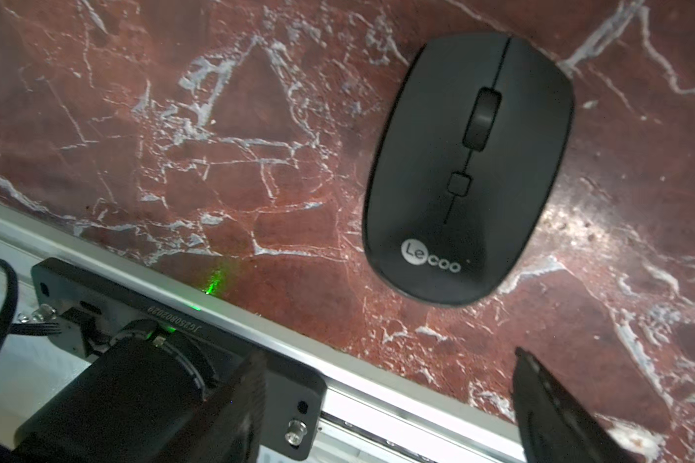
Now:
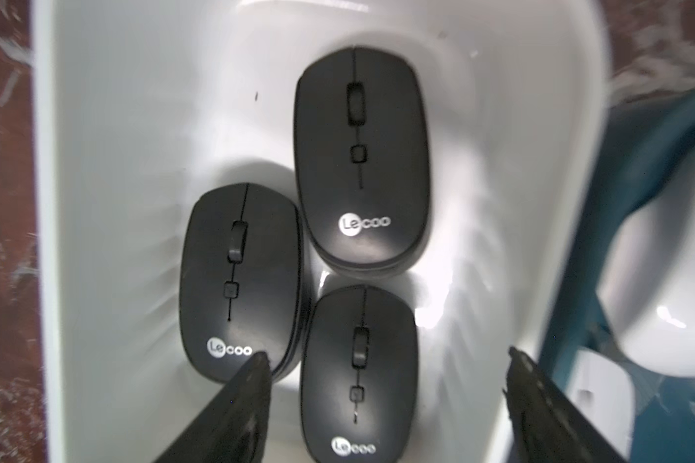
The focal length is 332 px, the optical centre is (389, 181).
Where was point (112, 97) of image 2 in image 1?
out of view
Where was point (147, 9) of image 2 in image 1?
out of view
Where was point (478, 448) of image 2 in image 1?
out of view
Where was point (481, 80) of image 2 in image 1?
out of view
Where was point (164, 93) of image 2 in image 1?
out of view
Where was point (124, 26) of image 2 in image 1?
out of view
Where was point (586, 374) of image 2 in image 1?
out of view
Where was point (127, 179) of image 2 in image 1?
out of view
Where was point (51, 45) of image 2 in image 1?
out of view
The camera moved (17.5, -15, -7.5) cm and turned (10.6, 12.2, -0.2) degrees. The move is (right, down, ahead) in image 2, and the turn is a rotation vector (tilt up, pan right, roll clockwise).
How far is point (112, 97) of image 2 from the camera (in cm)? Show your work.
In image 1: out of view, so can't triangulate
Depth by eye ≈ 12.1 cm
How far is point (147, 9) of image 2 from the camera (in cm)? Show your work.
In image 1: out of view, so can't triangulate
Depth by eye ≈ 12.0 cm
